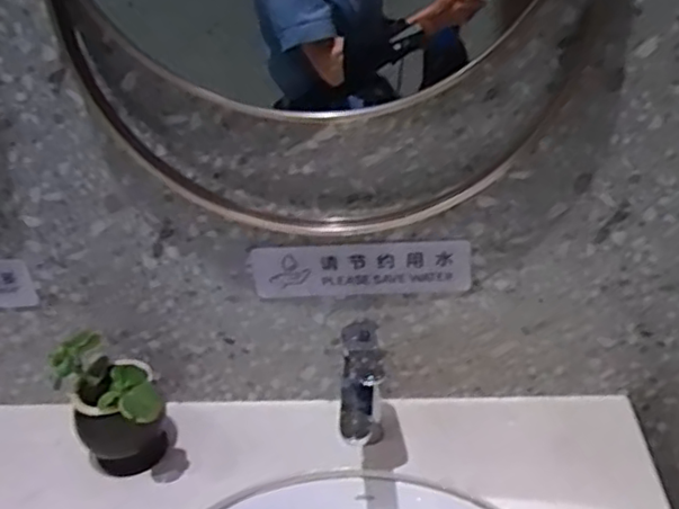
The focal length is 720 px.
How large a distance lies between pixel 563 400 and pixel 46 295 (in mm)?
748

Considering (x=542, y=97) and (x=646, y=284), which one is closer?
(x=542, y=97)

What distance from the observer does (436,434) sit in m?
1.024

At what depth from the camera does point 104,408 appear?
3.030 feet

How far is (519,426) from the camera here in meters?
1.010

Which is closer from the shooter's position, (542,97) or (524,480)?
(542,97)

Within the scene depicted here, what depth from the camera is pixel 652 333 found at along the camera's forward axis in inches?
38.36

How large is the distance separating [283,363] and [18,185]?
43.2 centimetres

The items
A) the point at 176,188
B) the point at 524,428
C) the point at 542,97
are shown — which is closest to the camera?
the point at 542,97

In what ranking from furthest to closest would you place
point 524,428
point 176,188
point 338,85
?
point 338,85
point 524,428
point 176,188

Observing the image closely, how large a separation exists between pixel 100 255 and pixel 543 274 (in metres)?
0.589

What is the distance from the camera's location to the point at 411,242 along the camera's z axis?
3.061ft

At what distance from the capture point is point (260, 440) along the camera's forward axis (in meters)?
1.035

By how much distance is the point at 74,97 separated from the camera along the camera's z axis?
87.4cm

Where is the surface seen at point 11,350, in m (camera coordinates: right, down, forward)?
(-0.484, 0.142, 1.066)

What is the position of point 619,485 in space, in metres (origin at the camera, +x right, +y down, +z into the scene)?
(0.355, 0.293, 0.915)

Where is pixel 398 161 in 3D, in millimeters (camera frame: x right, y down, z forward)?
(72, -114, 886)

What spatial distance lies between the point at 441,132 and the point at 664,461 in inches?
26.91

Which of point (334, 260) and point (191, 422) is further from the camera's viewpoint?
point (191, 422)

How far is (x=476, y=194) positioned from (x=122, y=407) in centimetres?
51.4

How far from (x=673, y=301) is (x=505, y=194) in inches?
10.82

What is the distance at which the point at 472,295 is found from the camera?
3.184ft

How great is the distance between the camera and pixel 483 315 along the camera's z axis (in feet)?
3.234
